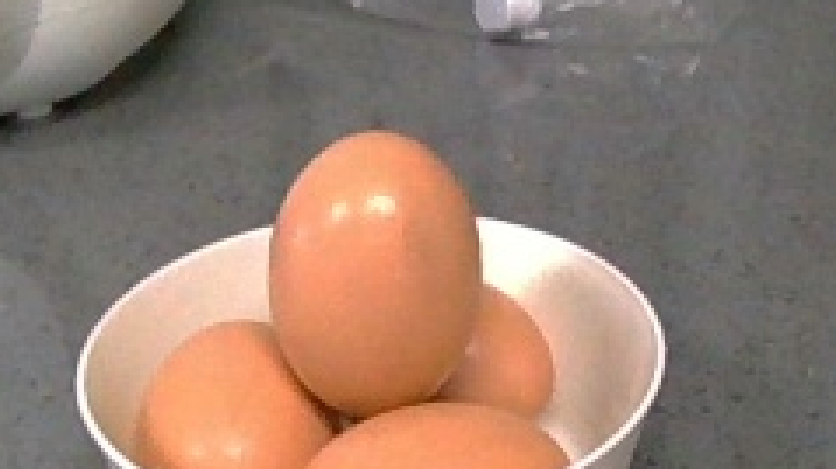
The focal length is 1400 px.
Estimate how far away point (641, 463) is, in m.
0.33
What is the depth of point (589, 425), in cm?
31.1
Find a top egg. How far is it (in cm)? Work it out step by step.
Position in the image: (372, 253)
Edge pixels: (376, 131), (376, 411)
Apparent span = 411 - 131 = 280 px
Physical span ≈ 5.5 cm
Distance from the camera = focal length · physical span / apparent span = 1400 · 5.5 / 280 = 27.5 cm
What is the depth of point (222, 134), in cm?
50.3
